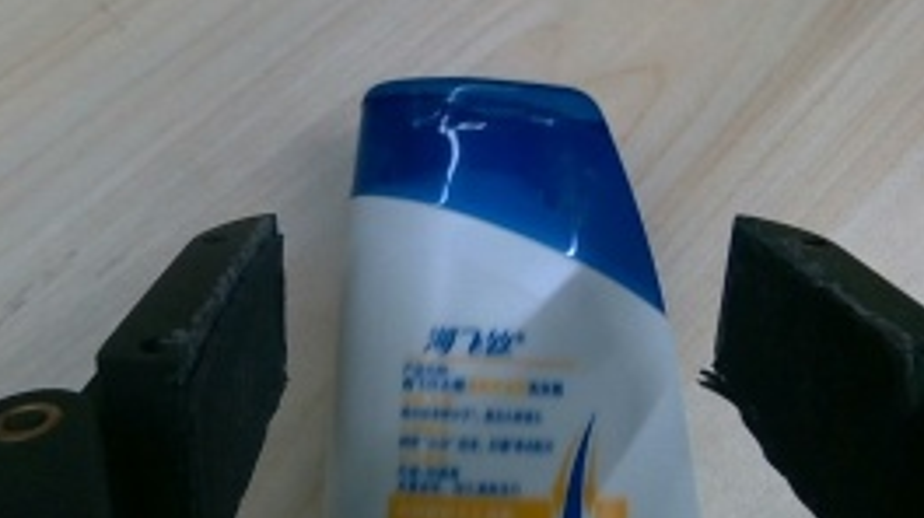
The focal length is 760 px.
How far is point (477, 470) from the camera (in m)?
0.106
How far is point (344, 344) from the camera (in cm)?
11.5
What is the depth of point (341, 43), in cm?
15.8
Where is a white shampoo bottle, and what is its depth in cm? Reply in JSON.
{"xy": [509, 390], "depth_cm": 10.9}
